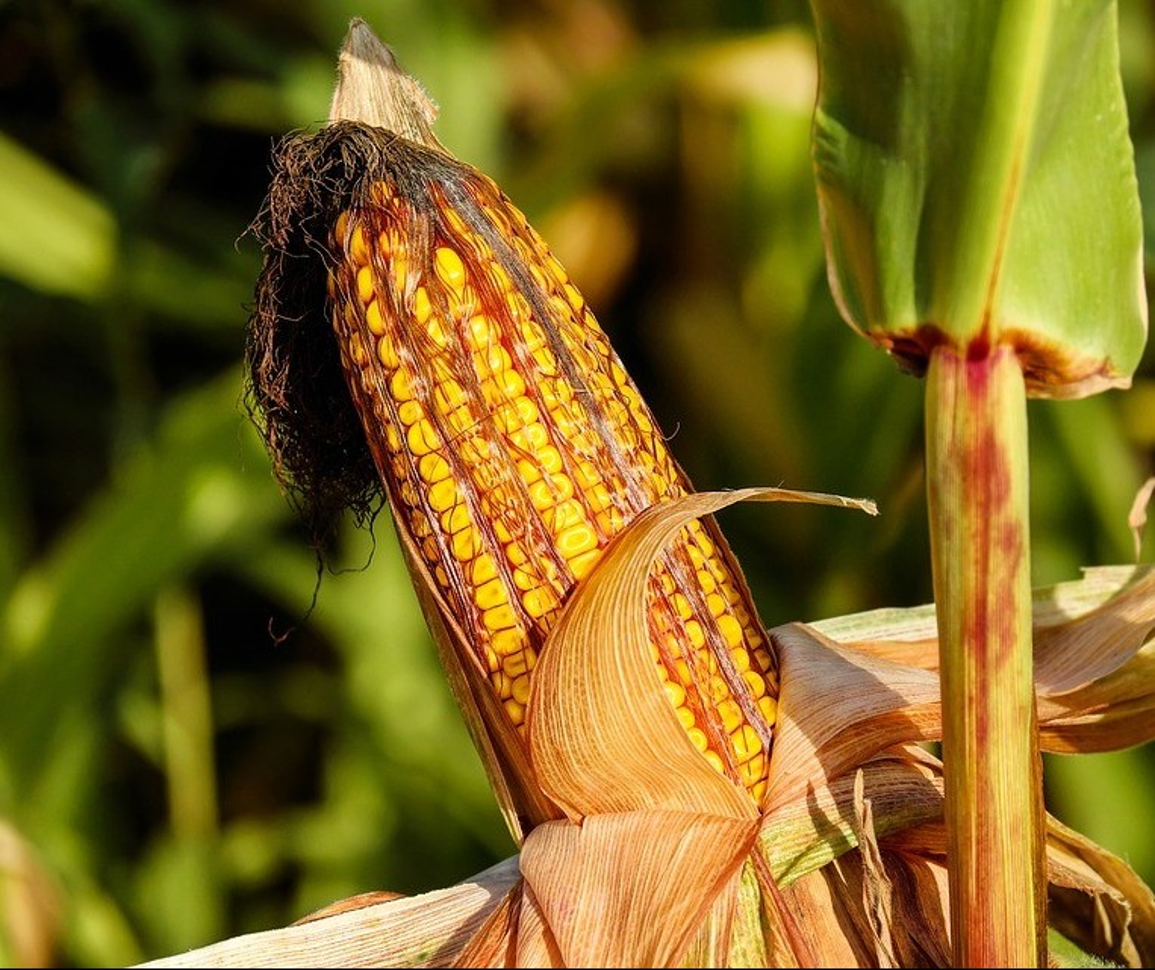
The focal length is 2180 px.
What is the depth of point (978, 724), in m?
0.42
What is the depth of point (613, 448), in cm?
48.2
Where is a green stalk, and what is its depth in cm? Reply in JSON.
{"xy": [986, 654], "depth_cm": 42.3}
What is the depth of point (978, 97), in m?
0.41
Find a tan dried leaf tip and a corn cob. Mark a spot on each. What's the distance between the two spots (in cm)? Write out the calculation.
Tan dried leaf tip: at (380, 90), depth ~ 50.3 cm
Corn cob: at (529, 445), depth ~ 47.6 cm
Difference in the image plane ~ 8.9 cm
Depth difference = 50.3 - 47.6 = 2.7 cm
Straight-line distance = sqrt(difference in the image plane**2 + depth difference**2) = sqrt(8.9**2 + 2.7**2) = 9.3 cm
